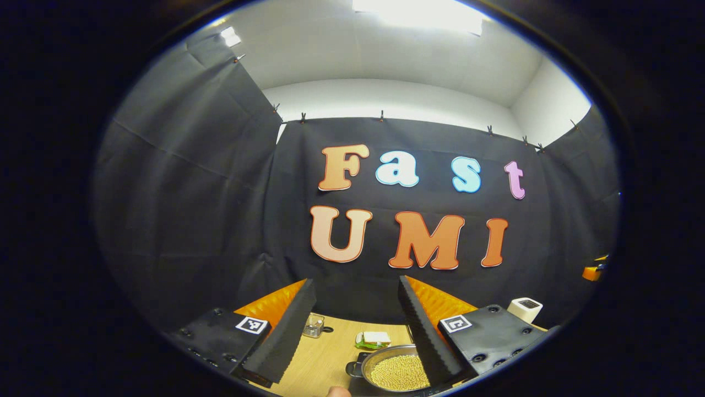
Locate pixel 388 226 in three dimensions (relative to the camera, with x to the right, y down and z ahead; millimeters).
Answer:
(178, 147, 845)

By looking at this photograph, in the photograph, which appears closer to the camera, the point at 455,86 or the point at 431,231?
the point at 431,231

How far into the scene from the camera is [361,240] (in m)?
0.854

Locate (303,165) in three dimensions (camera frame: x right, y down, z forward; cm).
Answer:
(-30.6, -25.0, 106.0)

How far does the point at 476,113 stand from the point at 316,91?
233.2cm

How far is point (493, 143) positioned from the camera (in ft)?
2.780

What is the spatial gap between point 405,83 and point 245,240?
2.790m

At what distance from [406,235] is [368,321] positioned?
0.578 metres

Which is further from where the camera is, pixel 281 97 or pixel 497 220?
pixel 281 97

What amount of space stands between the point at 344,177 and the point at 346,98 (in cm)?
174.9

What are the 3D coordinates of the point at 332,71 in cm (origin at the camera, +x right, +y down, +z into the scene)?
(-31.9, -239.5, 213.9)

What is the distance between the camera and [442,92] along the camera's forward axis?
1.819m

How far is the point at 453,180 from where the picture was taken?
84.3 centimetres

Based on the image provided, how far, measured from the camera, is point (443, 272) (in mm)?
739

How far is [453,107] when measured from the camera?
5.712 feet

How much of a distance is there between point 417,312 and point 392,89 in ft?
8.551

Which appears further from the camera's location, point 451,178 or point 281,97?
point 281,97

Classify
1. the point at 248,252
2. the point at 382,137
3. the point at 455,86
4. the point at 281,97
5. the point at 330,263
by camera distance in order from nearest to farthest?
the point at 248,252 → the point at 330,263 → the point at 382,137 → the point at 455,86 → the point at 281,97

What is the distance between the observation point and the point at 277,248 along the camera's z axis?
894mm

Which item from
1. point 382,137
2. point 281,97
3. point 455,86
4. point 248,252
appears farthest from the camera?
point 281,97

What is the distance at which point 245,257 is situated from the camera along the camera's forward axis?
2.283 feet

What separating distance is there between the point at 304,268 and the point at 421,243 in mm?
630

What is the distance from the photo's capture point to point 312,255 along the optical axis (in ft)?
2.927
